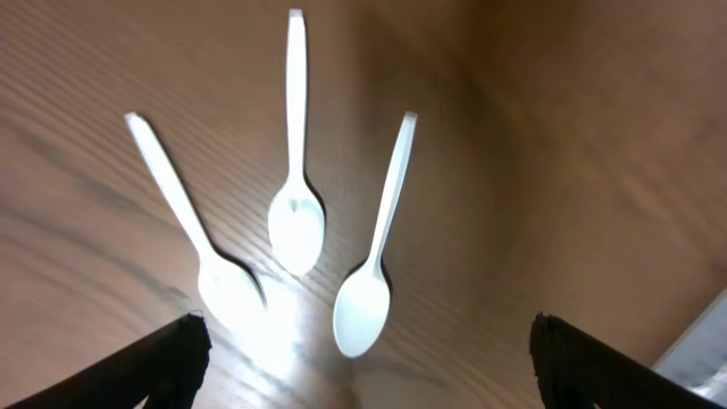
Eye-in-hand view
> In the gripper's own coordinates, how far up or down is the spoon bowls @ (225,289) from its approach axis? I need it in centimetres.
down by 9.4
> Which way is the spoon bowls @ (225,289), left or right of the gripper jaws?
left
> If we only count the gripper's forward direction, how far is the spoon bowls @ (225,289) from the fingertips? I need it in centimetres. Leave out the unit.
13.5
